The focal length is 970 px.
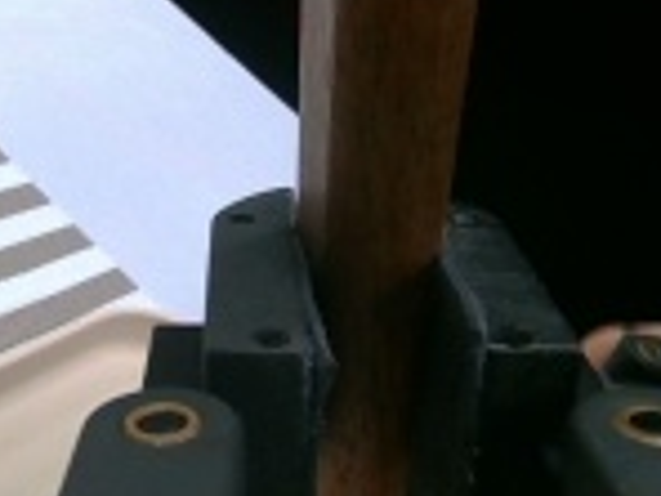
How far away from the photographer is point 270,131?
1.593 ft

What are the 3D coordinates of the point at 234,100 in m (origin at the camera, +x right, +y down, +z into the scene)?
(-0.050, -0.075, 0.493)

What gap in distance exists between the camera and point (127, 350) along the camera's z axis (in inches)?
11.73

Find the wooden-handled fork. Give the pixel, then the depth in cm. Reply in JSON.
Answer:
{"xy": [386, 149], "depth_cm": 8.7}

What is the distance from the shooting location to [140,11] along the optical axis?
0.509 meters

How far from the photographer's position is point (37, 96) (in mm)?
389

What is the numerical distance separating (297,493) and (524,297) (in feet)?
0.086

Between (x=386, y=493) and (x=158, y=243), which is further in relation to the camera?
(x=158, y=243)

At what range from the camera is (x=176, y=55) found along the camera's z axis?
49.4cm

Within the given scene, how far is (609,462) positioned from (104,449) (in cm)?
3.6

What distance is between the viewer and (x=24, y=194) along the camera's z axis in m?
0.335

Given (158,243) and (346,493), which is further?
(158,243)

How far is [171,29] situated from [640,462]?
1.567ft

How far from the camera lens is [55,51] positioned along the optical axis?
1.392ft

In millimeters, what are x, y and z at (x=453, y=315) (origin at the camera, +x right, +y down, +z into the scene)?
(11, 6, 86)

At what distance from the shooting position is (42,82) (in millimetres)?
398

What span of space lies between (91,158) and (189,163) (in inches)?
2.06

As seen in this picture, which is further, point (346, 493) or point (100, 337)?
point (100, 337)
